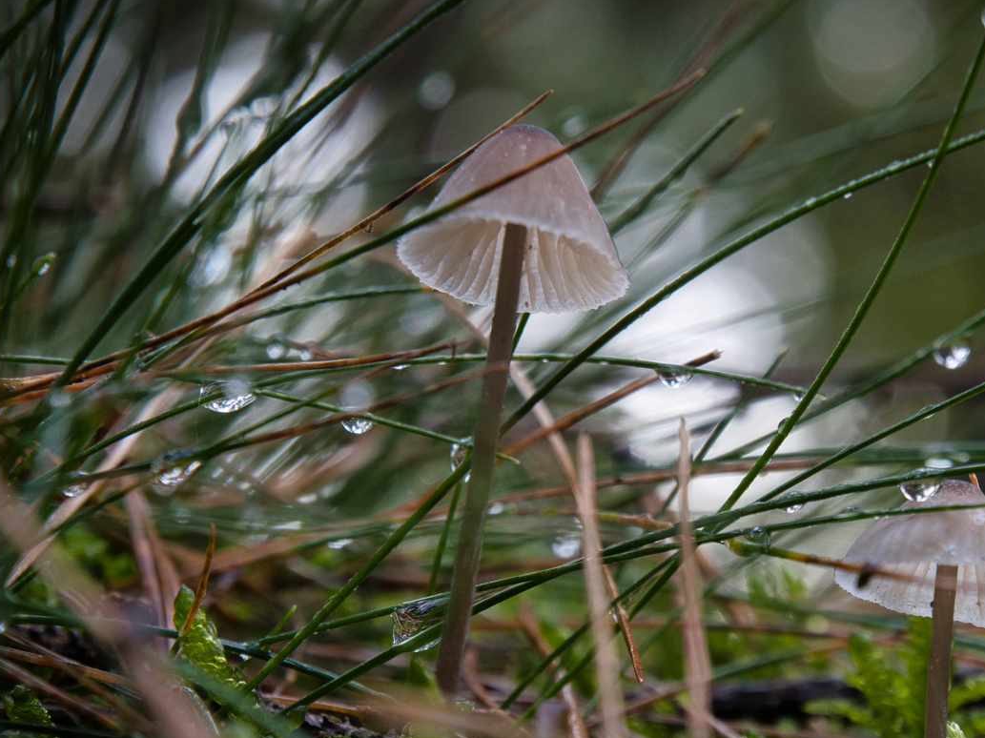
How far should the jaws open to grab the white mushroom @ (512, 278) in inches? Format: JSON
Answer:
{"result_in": 0.7}
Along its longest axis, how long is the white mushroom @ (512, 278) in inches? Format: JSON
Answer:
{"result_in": 1.8}
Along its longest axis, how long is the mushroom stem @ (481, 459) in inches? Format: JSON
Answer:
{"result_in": 1.4}
